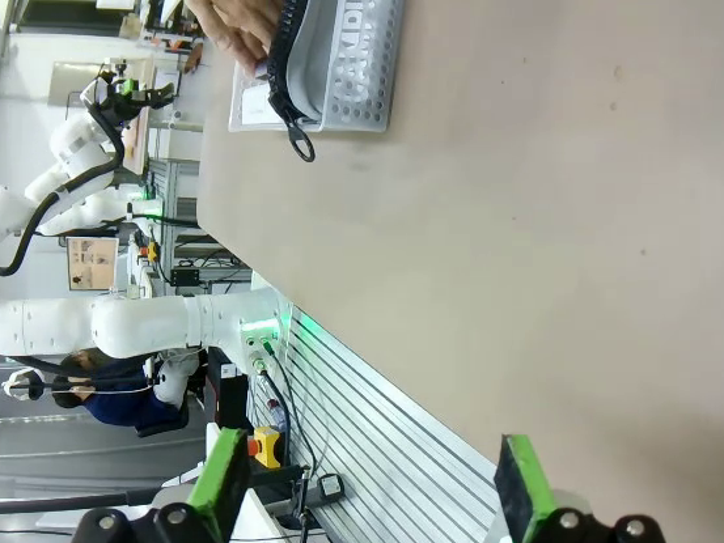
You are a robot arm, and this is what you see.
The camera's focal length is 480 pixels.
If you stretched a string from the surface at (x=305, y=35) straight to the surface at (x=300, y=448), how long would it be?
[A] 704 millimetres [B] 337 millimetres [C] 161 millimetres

[A]

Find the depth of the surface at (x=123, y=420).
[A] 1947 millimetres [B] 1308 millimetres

[A]

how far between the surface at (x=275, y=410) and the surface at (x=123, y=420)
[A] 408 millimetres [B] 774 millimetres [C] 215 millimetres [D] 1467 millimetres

[D]

